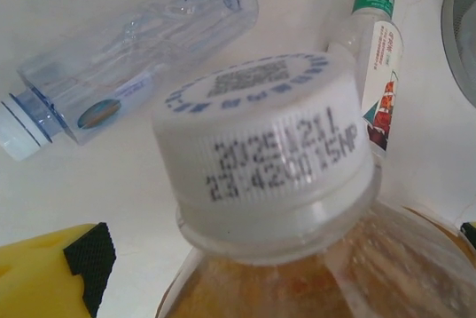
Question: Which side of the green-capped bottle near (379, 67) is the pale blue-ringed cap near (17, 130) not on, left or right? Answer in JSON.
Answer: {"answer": "right"}

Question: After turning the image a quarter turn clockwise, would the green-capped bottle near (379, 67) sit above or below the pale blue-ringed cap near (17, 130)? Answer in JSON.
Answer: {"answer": "below"}

